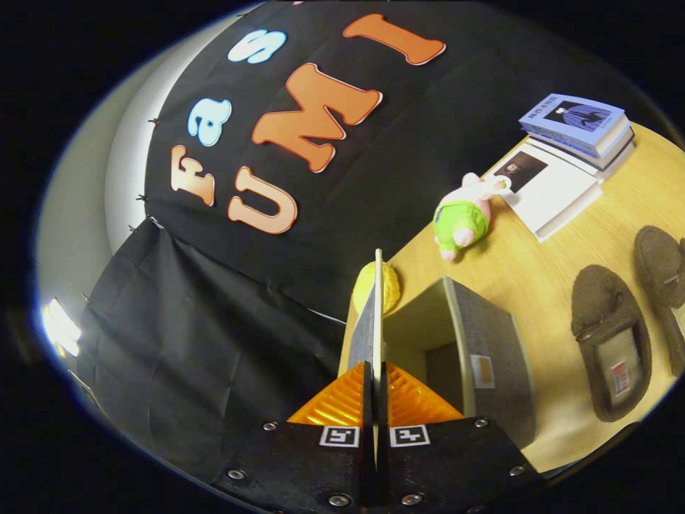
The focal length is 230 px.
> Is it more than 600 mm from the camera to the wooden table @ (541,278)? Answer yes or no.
no
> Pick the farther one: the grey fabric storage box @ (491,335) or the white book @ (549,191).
The white book, by depth.
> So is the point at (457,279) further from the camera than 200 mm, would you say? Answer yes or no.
yes
